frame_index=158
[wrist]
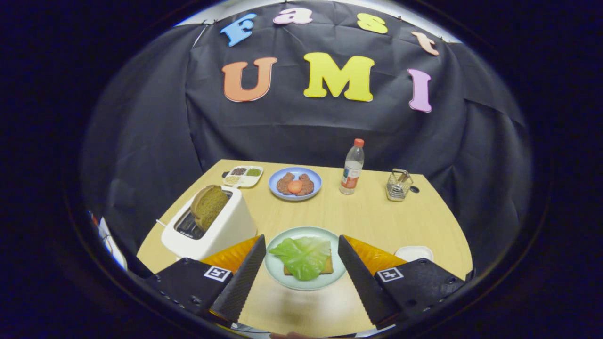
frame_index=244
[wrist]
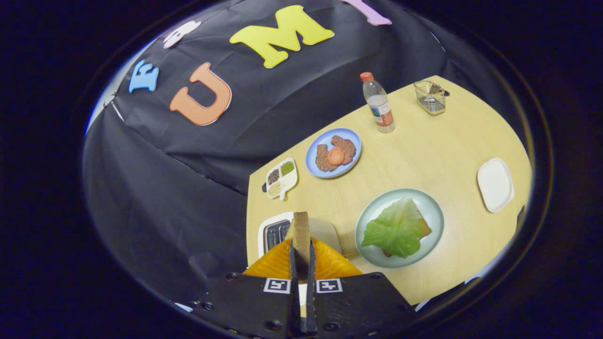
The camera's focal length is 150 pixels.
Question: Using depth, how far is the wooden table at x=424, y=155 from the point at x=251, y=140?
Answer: Approximately 29.4 inches.

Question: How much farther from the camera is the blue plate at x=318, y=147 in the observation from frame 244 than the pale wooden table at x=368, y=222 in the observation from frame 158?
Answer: 5.1 inches.

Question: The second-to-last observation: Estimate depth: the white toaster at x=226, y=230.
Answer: Approximately 8.8 inches.

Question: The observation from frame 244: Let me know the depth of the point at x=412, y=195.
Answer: Approximately 11.2 inches.

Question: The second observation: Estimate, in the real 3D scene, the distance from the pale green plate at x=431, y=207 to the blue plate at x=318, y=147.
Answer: Approximately 17.3 inches.

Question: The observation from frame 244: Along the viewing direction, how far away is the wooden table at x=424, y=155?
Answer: Approximately 12.7 inches.

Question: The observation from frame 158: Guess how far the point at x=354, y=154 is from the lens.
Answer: Approximately 18.5 inches.

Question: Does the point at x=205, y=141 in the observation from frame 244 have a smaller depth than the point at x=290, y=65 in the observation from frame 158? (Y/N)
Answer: N.

